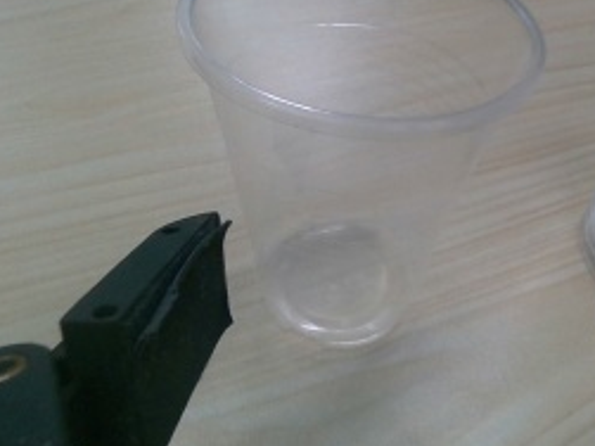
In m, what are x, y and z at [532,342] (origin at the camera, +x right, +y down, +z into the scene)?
(0.074, 0.038, 0.156)

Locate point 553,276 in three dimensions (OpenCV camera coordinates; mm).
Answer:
(90, 19, 172)

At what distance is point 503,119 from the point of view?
0.743ft

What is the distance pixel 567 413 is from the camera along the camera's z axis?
0.464 ft

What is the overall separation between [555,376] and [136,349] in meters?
0.13

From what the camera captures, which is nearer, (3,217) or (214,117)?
(3,217)

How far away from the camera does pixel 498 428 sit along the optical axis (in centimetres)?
14.0

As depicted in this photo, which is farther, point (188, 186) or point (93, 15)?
point (93, 15)

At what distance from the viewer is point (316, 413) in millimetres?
144

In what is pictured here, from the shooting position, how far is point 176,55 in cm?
25.2

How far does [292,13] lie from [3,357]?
0.10 meters

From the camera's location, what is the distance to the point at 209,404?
0.15 metres

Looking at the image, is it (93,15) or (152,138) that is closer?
(152,138)

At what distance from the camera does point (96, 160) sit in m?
0.21

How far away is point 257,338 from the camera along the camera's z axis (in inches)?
6.25

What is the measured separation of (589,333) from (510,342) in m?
0.03

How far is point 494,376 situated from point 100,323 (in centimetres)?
12.2

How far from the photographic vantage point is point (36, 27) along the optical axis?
26.4 cm

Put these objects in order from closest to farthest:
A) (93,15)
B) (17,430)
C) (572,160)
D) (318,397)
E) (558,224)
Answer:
(17,430) → (318,397) → (558,224) → (572,160) → (93,15)

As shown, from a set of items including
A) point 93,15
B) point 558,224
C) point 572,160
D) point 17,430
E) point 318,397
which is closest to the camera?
point 17,430

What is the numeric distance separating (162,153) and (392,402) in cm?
12.9

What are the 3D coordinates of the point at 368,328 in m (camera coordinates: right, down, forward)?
(0.022, 0.033, 0.160)

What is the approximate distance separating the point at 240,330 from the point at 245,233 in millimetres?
37
